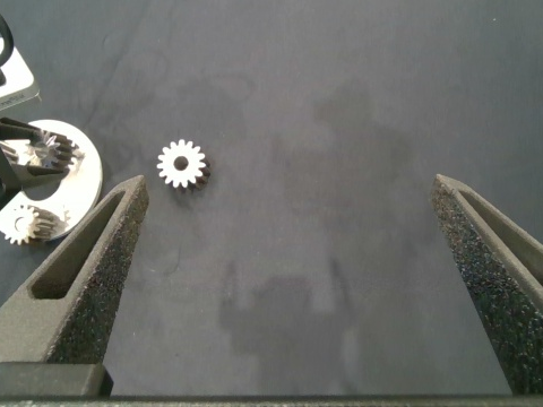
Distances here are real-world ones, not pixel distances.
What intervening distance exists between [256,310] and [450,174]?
247 mm

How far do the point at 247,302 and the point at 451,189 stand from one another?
0.293m

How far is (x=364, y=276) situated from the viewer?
1.236 feet

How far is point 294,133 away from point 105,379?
361mm

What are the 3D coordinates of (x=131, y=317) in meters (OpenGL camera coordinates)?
(-0.146, -0.119, -0.375)

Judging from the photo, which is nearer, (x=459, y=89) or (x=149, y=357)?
(x=149, y=357)

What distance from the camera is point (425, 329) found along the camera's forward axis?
0.367 meters

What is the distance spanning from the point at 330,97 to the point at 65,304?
379 millimetres

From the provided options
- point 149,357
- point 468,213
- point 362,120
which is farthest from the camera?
point 362,120

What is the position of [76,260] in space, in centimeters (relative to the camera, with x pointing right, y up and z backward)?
(-4.8, -1.4, -8.7)

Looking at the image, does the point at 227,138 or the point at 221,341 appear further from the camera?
the point at 227,138

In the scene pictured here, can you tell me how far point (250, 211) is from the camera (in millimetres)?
390

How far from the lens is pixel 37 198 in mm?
396

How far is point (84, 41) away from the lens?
16.93 inches

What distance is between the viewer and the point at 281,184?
0.394m

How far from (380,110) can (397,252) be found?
154mm

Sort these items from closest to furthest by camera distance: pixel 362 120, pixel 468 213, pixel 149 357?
1. pixel 468 213
2. pixel 149 357
3. pixel 362 120

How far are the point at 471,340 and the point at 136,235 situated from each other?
36.8cm

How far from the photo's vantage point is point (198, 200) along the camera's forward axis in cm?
39.4

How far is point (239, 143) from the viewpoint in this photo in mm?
403

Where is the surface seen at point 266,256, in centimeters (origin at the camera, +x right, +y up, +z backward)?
(-0.6, -5.5, -38.2)

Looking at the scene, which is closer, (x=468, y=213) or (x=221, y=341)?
(x=468, y=213)

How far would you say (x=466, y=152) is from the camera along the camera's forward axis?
395 mm
